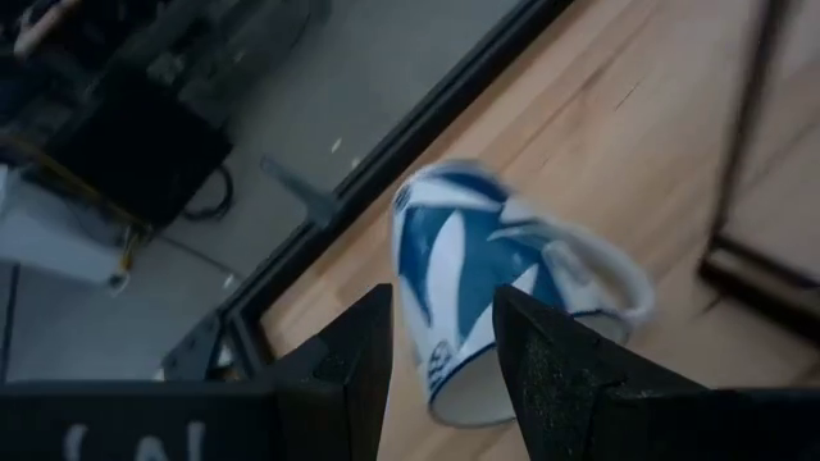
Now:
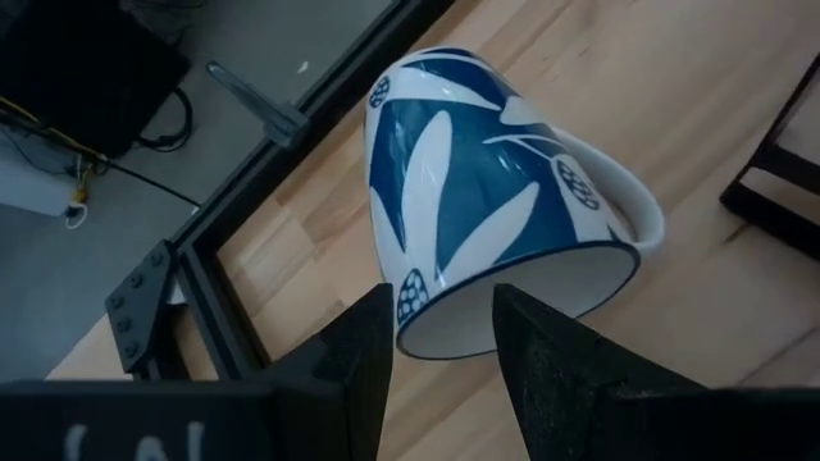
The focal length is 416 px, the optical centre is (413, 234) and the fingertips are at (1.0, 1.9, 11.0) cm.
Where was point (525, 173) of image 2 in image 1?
[527, 260]
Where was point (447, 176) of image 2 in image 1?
[463, 263]
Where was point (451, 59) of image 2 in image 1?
[459, 173]
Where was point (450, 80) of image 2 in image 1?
[459, 189]
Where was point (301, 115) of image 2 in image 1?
[339, 201]
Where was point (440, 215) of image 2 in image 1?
[459, 295]
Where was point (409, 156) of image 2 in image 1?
[430, 249]
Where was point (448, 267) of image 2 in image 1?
[468, 338]
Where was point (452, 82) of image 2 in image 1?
[461, 191]
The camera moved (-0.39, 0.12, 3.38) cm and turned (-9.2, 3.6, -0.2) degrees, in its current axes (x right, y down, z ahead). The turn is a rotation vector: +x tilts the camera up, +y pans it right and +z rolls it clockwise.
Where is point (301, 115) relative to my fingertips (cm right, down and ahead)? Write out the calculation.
Same point in image 1: (339, 201)
Lens distortion: small
With the camera's turn undone = (339, 201) rotated by (9.2, -3.6, 0.2) degrees = (310, 131)
Parallax in y = 131 − 115 = 16 px
Pixels from centre = 131 − 234 = -103 px
Depth = (focal length × move down − pixels from centre × move ahead) / parallax = (416 × 0.12 − (-103) × 3.38) / 16 = (49.92 − (-348.14)) / 16 = 398.06 / 16 = 24.9 cm
Right of the camera = (x − centre x) × depth / focal length = (301 − 413) × 24.9 / 416 = -6.7 cm
Down from the camera = (y − centre y) × depth / focal length = (115 − 234) × 24.9 / 416 = -7.1 cm
From the fingertips = (right, down, depth) − fingertips = (-6.7, -7.1, 24.9) − (1.0, 1.9, 11.0) = (-7.7, -9.0, 13.9) cm
Between the fingers? no
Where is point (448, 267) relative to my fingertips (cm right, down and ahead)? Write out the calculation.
Same point in image 1: (468, 338)
Lens distortion: small
With the camera's turn undone = (468, 338) rotated by (9.2, -3.6, 0.2) degrees = (440, 269)
Parallax in x = 440 − 448 = -8 px, too small to triangulate
Estimated depth ≈ 11.6 cm
Right of the camera = (x − centre x) × depth / focal length = (448 − 413) × 11.6 / 416 = 1.0 cm
Down from the camera = (y − centre y) × depth / focal length = (267 − 234) × 11.6 / 416 = 0.9 cm
From the fingertips = (right, down, depth) − fingertips = (1.0, 0.9, 11.6) − (1.0, 1.9, 11.0) = (0.0, -1.0, 0.6) cm
Between the fingers? maybe
